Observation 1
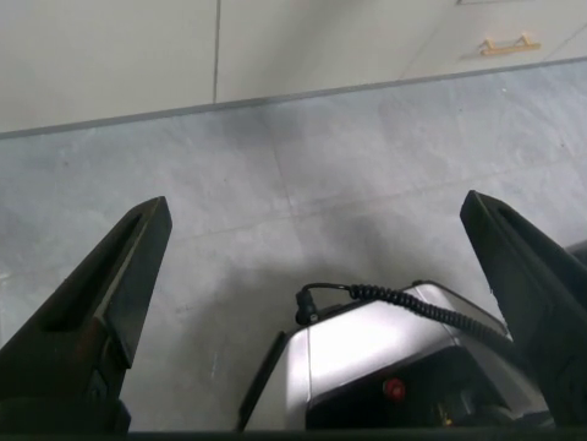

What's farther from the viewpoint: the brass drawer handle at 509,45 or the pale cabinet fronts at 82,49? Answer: the brass drawer handle
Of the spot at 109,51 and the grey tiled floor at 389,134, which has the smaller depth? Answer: the spot at 109,51
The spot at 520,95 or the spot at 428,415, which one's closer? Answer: the spot at 428,415
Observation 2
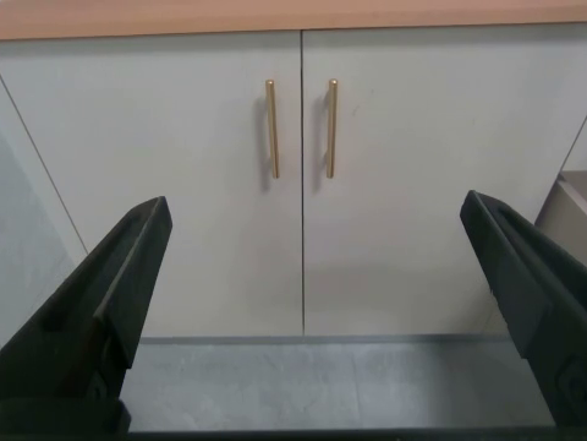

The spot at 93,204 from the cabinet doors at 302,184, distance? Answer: 13.6 inches
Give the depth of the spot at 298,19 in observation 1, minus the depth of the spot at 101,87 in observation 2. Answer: 4.0 inches
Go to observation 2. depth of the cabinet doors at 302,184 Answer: 24.7 inches
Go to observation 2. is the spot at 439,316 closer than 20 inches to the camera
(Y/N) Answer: N
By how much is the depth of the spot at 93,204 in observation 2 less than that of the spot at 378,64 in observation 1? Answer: 7.2 inches
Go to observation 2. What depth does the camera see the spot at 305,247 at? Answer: 28.4 inches
